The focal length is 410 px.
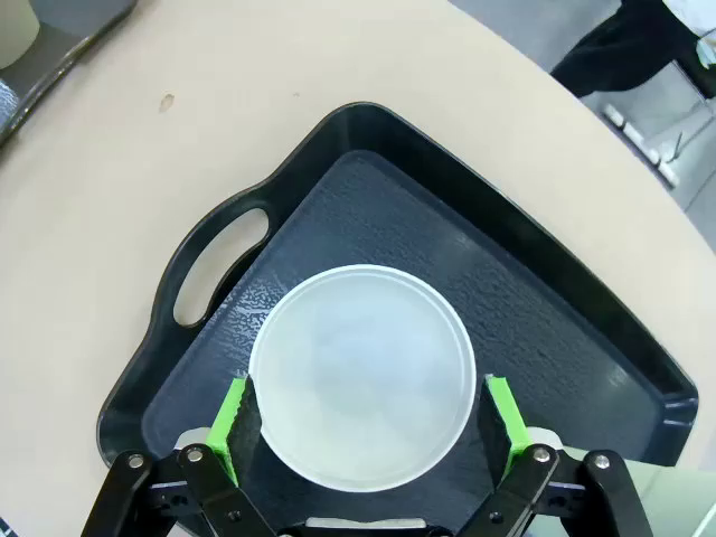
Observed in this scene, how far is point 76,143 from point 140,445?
22.4 centimetres

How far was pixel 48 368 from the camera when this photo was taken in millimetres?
217

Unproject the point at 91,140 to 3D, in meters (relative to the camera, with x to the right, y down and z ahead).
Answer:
(-0.205, -0.103, 0.245)

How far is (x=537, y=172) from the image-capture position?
0.294 metres

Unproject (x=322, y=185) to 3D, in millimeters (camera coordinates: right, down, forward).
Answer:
(-27, -61, 262)

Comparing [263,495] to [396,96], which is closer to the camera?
[263,495]

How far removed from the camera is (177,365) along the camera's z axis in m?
0.230

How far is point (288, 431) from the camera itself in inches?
7.39

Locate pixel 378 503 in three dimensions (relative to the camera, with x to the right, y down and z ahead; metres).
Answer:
(0.010, 0.145, 0.234)

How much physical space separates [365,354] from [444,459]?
0.334 feet

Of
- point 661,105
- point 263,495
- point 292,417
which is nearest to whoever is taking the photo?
point 292,417

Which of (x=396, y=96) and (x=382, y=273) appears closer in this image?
(x=382, y=273)

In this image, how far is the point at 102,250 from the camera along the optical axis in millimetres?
236

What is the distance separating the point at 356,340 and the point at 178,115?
20.5 centimetres

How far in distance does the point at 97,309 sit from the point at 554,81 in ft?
1.361

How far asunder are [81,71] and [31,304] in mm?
196

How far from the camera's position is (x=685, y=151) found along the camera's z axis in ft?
4.425

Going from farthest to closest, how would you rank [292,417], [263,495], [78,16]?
[78,16]
[263,495]
[292,417]

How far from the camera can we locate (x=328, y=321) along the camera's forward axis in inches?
8.01

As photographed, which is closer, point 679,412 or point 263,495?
point 263,495

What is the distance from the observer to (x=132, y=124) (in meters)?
0.251

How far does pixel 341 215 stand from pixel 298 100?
95mm

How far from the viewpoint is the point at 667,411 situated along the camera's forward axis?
0.277 meters
